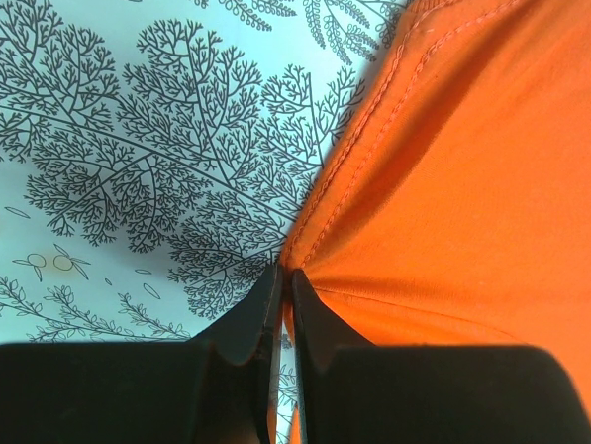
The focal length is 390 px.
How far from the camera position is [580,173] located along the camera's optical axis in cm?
14.2

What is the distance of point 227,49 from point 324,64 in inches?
1.12

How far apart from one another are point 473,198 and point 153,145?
0.112 m

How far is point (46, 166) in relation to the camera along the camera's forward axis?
0.400 ft

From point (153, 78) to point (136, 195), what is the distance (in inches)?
1.54

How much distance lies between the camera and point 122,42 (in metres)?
0.107

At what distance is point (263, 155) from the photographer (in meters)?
0.127

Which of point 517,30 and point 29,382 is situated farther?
point 517,30

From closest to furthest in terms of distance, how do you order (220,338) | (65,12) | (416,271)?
(220,338) < (65,12) < (416,271)

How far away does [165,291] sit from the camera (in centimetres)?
15.0

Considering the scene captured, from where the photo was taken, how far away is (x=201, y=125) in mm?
121

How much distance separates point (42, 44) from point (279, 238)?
3.64 inches

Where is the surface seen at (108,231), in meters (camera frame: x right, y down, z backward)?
(-0.066, 0.003, -0.135)

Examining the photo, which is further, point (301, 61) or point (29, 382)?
point (301, 61)

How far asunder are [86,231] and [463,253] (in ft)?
0.466

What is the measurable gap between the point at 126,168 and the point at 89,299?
5.9 cm

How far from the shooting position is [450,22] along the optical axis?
0.111m

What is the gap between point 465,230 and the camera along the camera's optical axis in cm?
14.9

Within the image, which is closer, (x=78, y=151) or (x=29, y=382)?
(x=29, y=382)

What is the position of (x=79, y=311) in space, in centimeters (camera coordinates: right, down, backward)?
(-8.6, 3.6, -15.1)

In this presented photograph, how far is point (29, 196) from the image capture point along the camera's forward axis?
12.6 cm

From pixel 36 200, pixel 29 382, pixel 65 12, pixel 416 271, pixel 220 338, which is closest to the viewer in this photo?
pixel 29 382

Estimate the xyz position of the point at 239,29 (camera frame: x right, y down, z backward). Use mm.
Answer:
(-16, -54, -109)
